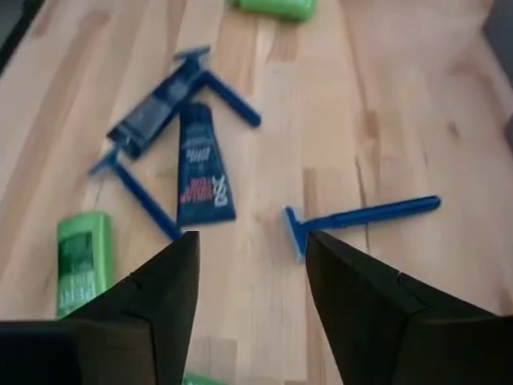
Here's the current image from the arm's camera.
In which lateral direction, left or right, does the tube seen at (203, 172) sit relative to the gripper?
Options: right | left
left

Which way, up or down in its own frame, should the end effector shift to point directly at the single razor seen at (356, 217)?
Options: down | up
down

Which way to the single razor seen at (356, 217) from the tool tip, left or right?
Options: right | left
right

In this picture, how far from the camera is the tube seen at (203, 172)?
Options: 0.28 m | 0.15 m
0.28 m

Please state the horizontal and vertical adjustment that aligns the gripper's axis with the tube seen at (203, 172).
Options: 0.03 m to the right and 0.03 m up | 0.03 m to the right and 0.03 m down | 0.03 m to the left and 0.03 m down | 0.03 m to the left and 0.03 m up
0.03 m to the left and 0.03 m down

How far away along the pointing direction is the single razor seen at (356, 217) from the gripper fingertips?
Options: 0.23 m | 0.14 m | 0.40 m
0.14 m

